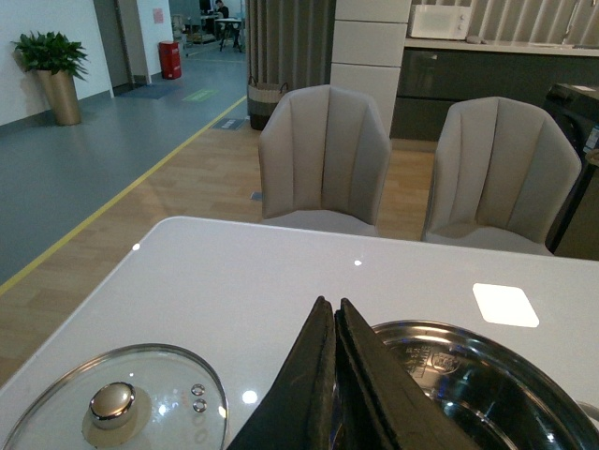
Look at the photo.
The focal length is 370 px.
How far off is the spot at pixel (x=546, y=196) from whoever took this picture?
~1.30 m.
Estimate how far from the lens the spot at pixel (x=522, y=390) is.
~0.35 m.
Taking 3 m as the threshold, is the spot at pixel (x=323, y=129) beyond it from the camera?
No.
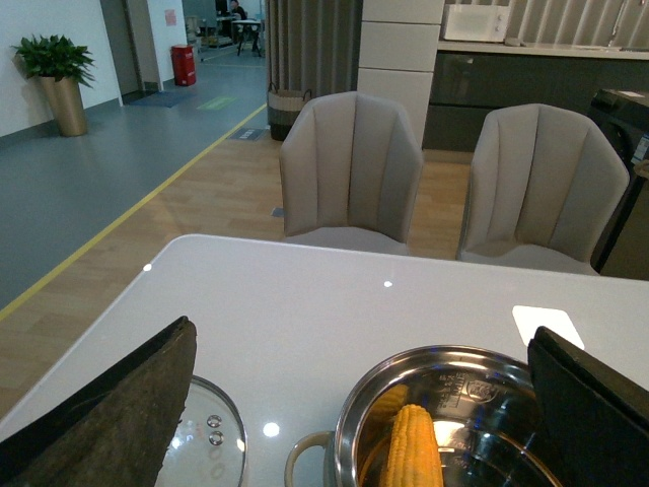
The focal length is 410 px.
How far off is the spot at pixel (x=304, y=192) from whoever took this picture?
~1.43 m.
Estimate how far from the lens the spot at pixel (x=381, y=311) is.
~0.67 m.
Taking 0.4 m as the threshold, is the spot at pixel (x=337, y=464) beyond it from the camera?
No.
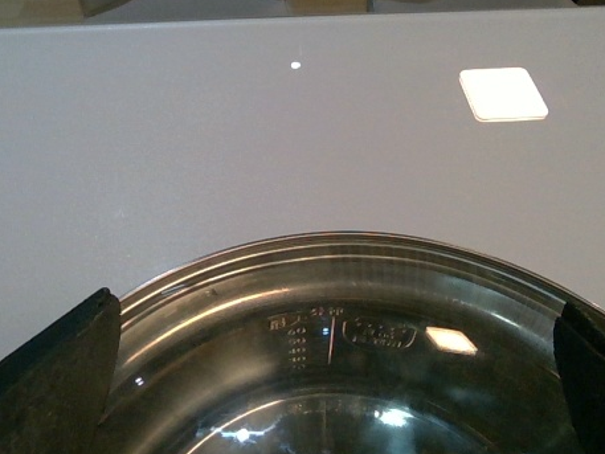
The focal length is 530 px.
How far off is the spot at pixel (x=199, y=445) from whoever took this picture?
~0.21 m.
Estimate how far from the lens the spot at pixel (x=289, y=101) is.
~0.47 m.
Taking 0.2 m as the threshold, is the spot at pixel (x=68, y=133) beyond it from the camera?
Yes.
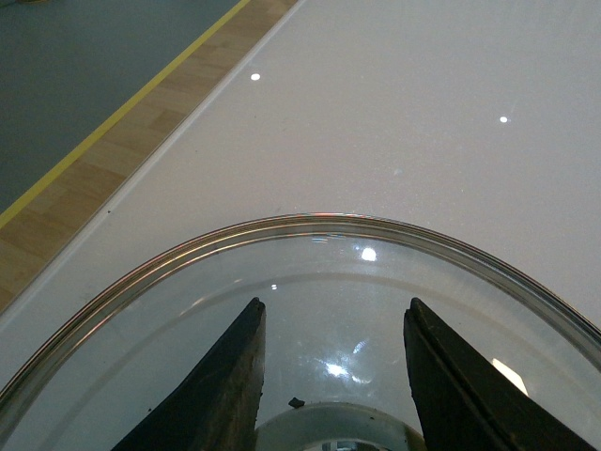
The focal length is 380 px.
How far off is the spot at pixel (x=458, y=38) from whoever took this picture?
~0.29 m.
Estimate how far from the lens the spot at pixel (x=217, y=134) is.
~0.24 m.
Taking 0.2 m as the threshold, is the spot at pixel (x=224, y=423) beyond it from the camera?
No.
